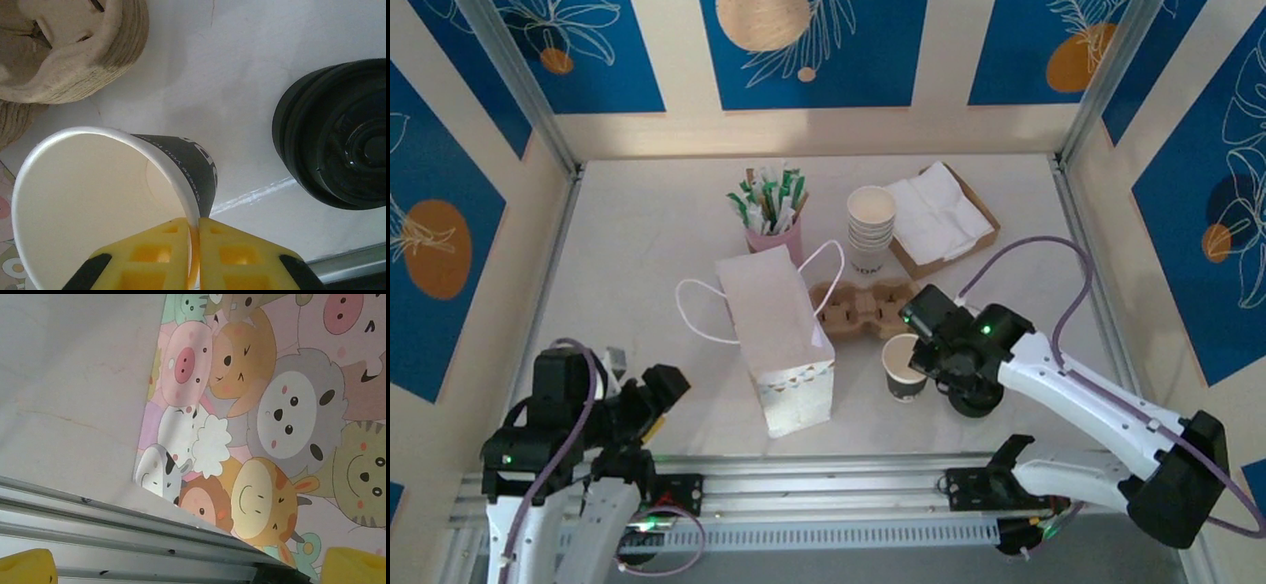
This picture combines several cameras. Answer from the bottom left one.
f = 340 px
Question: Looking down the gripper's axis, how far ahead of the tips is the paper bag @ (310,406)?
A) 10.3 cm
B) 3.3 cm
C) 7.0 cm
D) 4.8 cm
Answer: A

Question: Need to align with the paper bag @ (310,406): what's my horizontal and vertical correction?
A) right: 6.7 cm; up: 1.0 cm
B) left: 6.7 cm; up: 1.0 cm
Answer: A

